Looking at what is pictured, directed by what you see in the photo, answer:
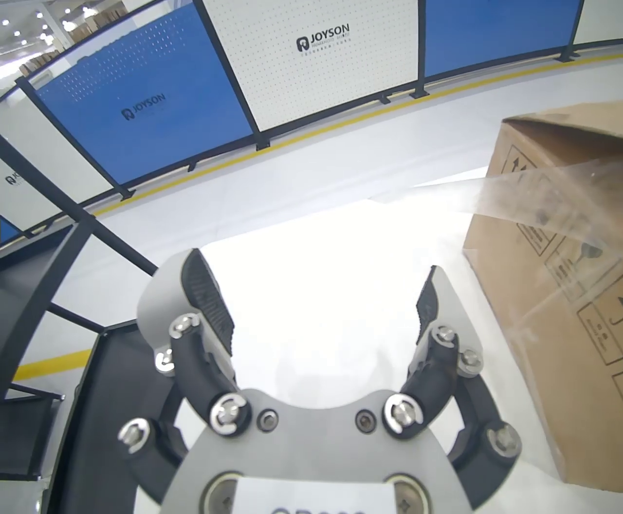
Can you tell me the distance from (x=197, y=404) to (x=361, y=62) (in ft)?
7.793

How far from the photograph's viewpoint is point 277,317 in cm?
30.5

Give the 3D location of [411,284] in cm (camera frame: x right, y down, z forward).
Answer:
(11.5, 3.3, 28.3)

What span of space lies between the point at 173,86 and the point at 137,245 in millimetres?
1248

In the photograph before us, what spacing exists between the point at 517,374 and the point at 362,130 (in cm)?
203.4

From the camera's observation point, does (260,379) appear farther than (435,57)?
No

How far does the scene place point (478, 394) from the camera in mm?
76

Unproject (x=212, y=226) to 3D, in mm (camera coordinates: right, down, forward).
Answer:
(-724, -217, 1595)

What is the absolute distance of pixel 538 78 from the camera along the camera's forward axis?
174.6 centimetres

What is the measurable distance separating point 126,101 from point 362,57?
1.883m

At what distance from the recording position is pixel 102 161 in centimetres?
198.7

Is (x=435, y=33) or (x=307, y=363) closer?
(x=307, y=363)

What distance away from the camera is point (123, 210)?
2106 millimetres

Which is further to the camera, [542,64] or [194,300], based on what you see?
[542,64]

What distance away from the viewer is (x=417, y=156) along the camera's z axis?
150.7 cm

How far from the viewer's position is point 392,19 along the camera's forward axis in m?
1.580

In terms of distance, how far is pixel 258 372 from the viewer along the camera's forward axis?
0.268 meters

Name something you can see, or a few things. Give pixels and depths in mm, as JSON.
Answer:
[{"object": "white fence panel", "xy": [324, 43], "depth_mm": 1657}, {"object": "blue fence panel", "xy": [142, 107], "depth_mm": 1758}]
